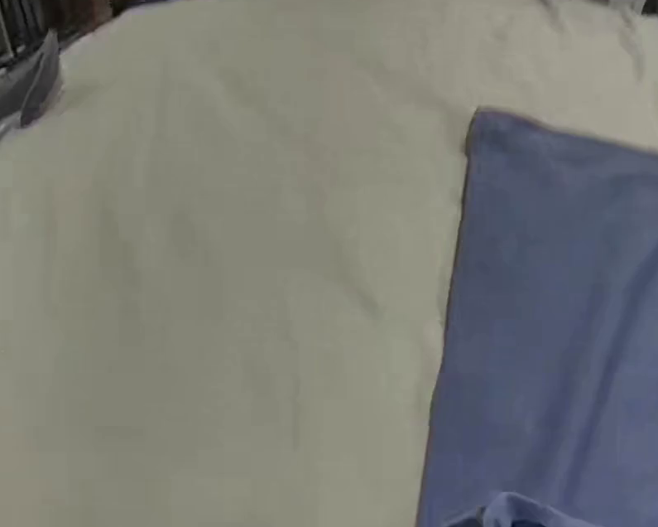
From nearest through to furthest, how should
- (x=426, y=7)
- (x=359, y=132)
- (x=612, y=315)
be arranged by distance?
(x=612, y=315) < (x=359, y=132) < (x=426, y=7)

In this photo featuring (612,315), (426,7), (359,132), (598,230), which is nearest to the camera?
(612,315)

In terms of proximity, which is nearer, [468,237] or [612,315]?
[612,315]

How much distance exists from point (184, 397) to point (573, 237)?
0.256 meters

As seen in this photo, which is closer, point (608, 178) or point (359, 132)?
point (608, 178)

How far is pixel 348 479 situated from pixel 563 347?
0.433ft

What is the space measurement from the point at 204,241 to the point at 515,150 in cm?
24.2

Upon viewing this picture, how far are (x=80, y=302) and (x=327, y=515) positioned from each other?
0.218m

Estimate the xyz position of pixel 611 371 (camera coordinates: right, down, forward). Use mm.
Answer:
(146, 56, 211)

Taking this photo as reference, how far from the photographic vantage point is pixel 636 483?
16.8cm

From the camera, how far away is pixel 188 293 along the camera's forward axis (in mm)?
290

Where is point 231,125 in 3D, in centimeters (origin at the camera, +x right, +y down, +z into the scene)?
(-9.3, -12.3, 42.2)

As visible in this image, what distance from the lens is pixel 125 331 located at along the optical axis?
0.914 ft

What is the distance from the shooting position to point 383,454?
0.204 m

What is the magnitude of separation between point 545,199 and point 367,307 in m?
0.154

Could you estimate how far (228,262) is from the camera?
0.303 meters

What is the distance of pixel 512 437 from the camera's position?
197 millimetres

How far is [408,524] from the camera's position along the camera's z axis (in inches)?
7.10

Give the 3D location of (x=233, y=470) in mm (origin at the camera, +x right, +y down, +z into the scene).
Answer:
(-50, 94, 211)

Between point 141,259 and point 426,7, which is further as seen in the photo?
point 426,7

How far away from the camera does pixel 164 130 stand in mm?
435

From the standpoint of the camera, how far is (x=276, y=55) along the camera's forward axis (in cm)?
53.2

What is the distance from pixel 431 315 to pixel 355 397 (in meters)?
0.064
